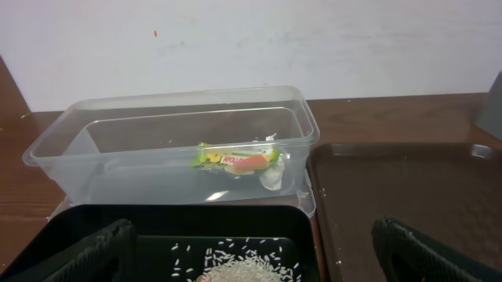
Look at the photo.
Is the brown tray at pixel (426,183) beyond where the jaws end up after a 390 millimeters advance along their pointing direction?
No.
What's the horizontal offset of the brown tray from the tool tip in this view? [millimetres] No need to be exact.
right 237
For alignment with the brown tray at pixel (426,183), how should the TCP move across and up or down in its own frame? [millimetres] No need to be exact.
right 237 and down 132
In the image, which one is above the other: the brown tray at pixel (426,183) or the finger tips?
The brown tray at pixel (426,183).
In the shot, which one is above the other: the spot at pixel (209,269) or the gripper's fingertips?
The gripper's fingertips.
